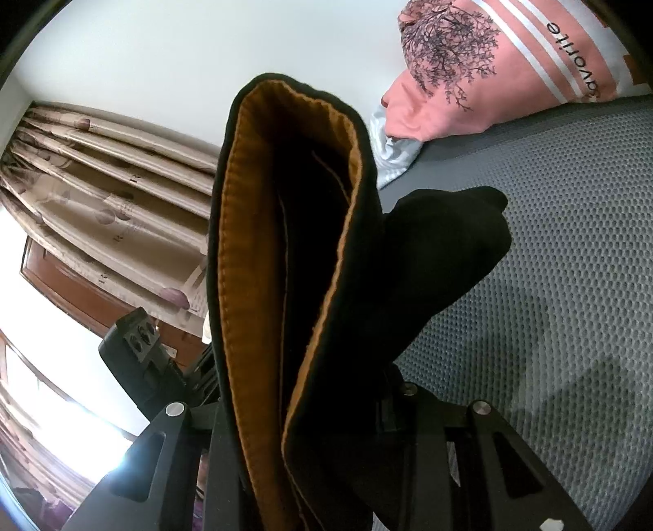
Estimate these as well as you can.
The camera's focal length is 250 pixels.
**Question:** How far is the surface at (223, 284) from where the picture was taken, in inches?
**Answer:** 2

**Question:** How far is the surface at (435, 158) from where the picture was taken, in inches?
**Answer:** 12

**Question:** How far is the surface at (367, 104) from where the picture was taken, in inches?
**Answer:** 17

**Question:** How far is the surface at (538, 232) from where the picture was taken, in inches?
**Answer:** 5

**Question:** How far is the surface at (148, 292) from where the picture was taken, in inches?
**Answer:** 32

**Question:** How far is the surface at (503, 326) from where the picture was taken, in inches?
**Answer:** 6

